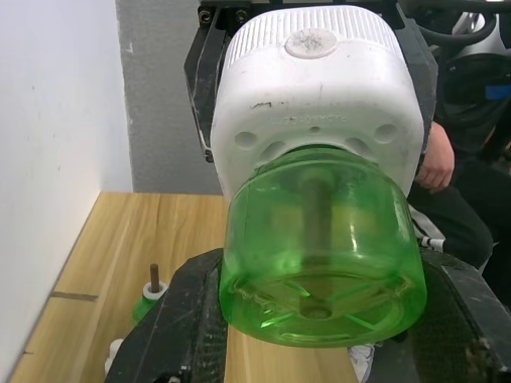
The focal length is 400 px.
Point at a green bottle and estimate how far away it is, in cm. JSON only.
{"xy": [324, 272], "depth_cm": 7.0}
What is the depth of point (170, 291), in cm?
7.5
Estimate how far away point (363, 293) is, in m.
0.076
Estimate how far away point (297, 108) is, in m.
0.085
